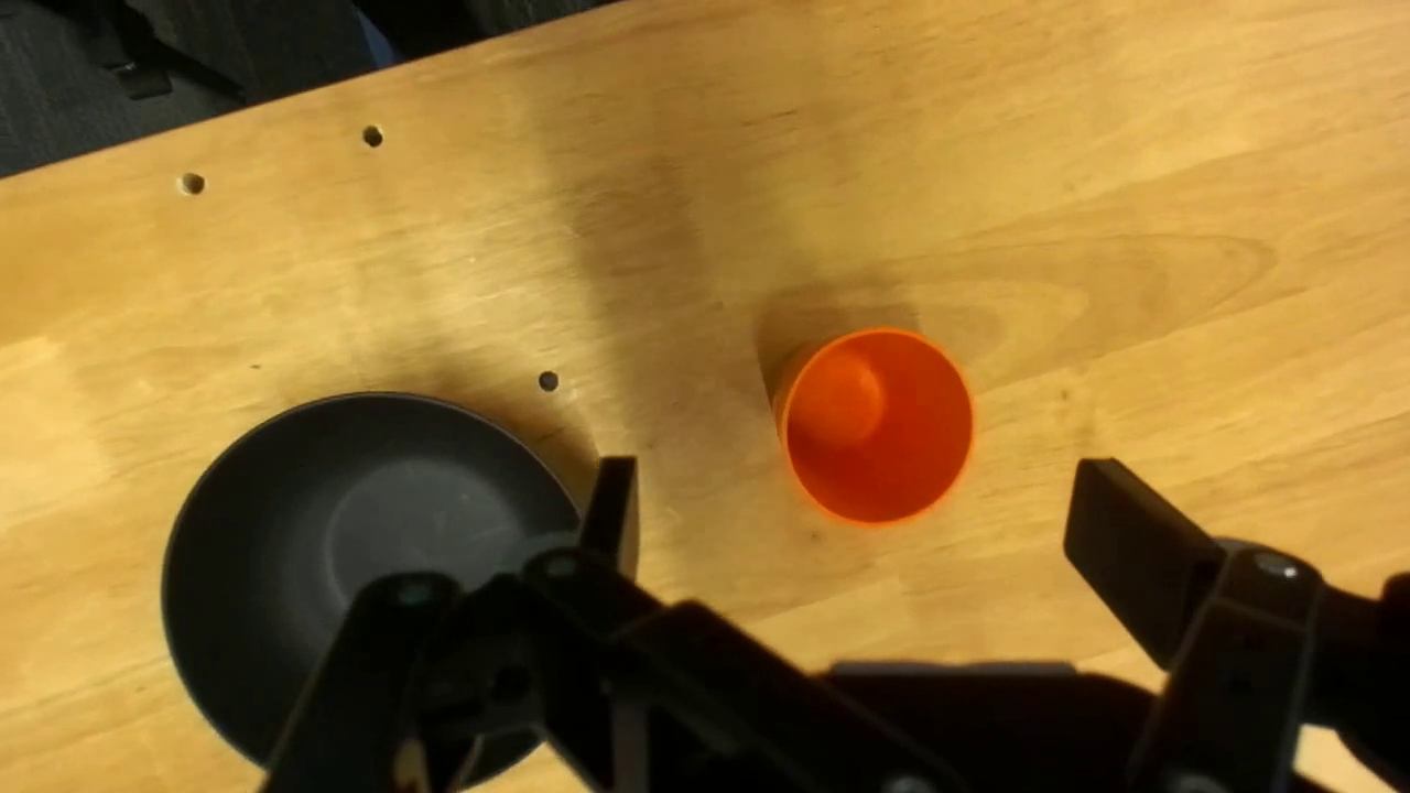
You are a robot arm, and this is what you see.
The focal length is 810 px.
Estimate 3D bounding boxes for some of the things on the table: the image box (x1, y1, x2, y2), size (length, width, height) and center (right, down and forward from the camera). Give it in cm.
1. orange plastic cup: [773, 328, 974, 525]; [7.4, 7.4, 6.3]; [7.3, 1.1, 36.2] cm

